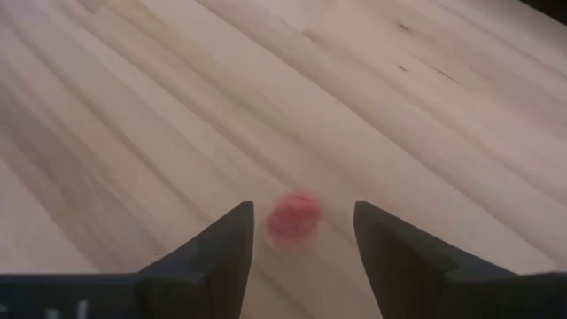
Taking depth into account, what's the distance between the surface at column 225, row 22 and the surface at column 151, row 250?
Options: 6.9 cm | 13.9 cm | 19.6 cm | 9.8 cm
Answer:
13.9 cm
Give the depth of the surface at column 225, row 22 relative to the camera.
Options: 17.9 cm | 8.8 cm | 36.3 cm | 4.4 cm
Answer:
17.9 cm
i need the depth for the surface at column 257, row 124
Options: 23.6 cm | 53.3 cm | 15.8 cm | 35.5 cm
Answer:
15.8 cm
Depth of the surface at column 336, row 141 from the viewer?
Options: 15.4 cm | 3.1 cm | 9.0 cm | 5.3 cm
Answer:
15.4 cm
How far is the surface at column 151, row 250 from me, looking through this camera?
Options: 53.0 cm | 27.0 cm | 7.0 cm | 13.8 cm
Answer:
13.8 cm
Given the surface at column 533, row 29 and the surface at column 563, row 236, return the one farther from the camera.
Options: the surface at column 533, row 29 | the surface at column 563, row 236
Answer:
the surface at column 533, row 29
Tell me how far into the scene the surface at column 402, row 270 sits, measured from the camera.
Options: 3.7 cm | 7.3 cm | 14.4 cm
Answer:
7.3 cm
